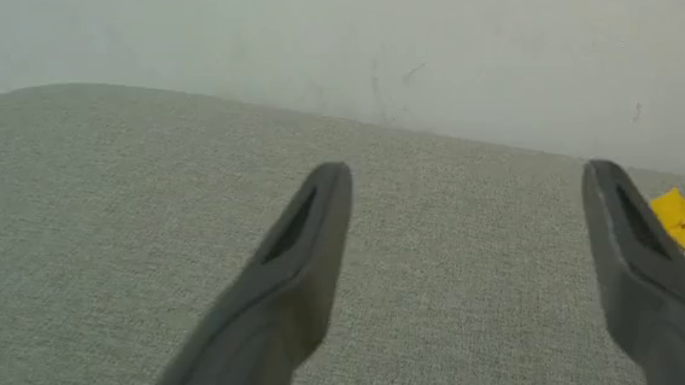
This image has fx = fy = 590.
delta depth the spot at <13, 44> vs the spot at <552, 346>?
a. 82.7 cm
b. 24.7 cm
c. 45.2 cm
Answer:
c
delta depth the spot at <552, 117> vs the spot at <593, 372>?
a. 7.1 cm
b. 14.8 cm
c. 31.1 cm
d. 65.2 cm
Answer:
c
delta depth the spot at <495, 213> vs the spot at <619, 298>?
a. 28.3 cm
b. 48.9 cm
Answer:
a
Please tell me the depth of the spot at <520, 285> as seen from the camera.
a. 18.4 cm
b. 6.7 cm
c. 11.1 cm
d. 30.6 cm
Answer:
d
